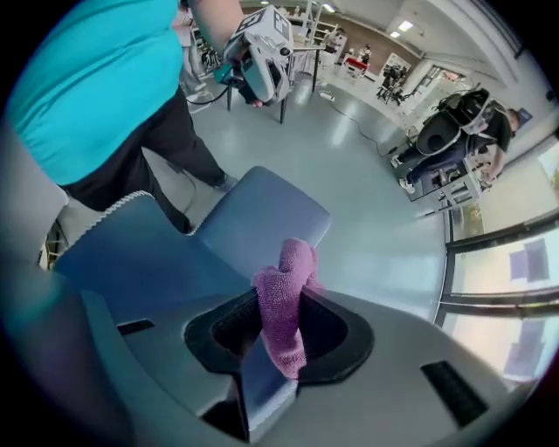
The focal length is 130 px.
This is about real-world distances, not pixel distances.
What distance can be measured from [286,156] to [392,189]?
120.9 centimetres

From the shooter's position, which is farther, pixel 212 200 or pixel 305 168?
pixel 305 168

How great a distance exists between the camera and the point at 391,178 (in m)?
1.22

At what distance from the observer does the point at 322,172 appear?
3.522ft

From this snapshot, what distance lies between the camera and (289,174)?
1.02m

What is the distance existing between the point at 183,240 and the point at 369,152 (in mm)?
1812

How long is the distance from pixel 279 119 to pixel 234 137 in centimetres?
52.4

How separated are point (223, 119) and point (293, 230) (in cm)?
142.5

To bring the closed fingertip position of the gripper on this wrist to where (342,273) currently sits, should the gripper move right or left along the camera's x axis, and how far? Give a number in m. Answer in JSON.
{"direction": "right", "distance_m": 0.468}

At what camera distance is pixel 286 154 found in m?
1.07

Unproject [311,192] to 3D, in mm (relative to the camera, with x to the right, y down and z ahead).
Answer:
(241, -230, 1009)

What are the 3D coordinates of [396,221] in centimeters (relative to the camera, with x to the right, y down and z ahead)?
(117.9, -0.4, 108.5)

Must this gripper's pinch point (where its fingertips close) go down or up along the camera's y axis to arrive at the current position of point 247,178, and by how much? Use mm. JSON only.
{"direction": "up", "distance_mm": 218}

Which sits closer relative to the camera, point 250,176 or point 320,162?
point 250,176

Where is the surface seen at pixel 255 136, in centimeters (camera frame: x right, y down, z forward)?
(-23.2, -78.4, 108.1)

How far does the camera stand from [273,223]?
451 millimetres

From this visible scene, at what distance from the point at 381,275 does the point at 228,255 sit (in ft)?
3.97

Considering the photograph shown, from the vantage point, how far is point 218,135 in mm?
1038

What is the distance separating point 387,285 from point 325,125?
174.8 cm

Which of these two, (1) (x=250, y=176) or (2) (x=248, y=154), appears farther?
(2) (x=248, y=154)

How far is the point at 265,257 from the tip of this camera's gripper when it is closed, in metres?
0.32

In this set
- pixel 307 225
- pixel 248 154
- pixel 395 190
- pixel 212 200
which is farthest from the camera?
pixel 395 190

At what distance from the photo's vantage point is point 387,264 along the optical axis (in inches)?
37.75

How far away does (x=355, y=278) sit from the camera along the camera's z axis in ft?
2.93

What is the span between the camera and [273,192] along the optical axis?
1.580 ft

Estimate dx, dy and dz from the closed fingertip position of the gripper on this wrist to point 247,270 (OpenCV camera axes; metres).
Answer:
(-0.097, 0.100, 0.290)

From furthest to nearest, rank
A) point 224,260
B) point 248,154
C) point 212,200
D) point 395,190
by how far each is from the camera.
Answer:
point 395,190 > point 248,154 > point 212,200 > point 224,260
